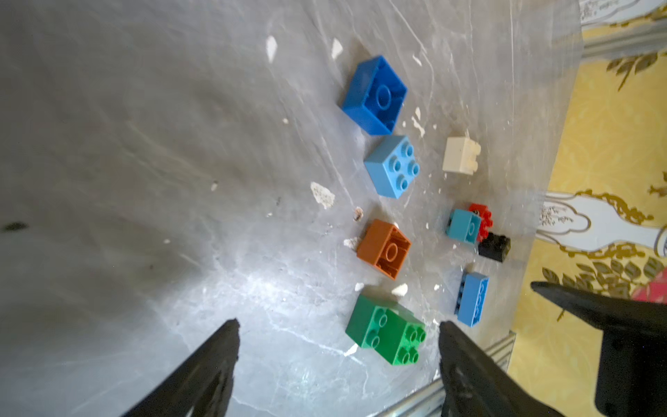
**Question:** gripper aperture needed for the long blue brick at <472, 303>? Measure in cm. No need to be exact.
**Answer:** 4 cm

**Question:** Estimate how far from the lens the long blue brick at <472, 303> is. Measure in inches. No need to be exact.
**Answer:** 12 in

